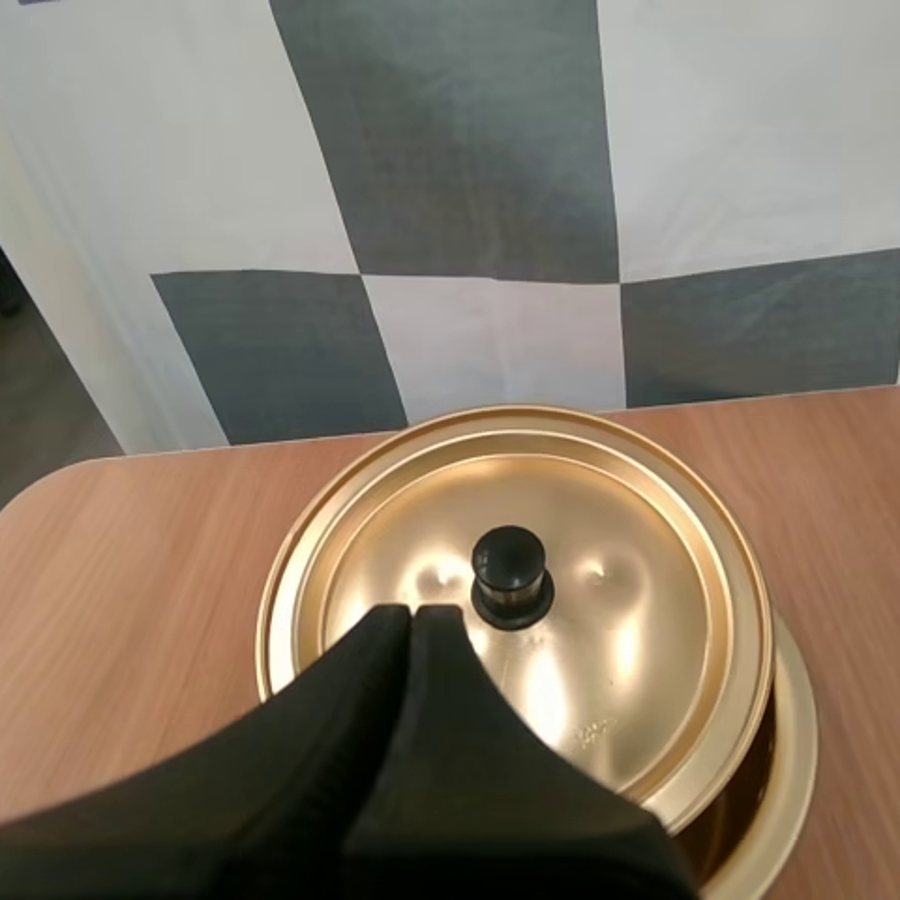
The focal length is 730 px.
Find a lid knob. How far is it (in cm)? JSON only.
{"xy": [512, 582], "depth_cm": 22.3}
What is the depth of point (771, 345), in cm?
41.9
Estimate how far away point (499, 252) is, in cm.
41.0
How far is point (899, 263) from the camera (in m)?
0.397
